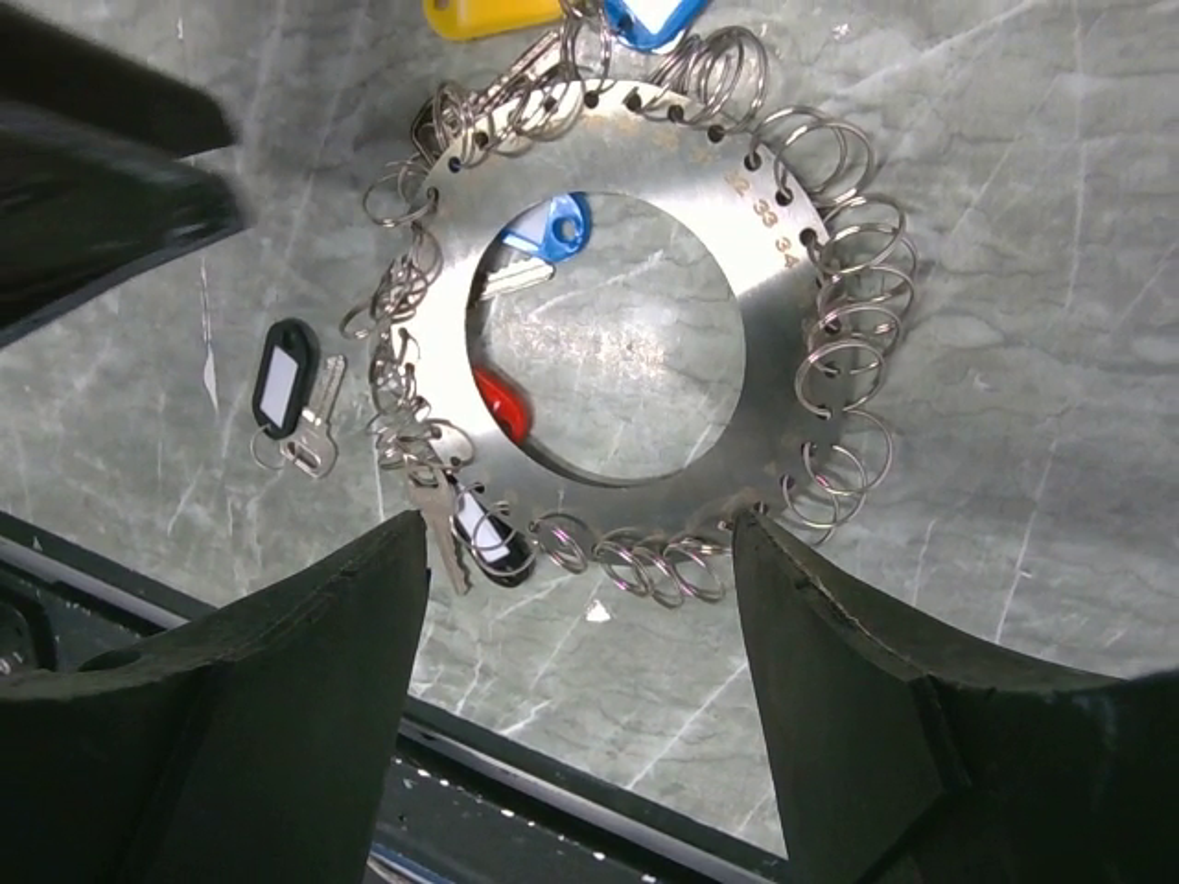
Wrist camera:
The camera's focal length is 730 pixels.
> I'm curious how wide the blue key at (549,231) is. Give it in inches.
0.7in.
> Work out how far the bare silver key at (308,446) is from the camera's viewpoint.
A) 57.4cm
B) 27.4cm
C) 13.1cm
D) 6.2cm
B
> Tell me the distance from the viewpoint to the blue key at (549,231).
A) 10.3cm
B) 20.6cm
B
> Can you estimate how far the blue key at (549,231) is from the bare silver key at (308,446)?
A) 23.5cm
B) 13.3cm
B
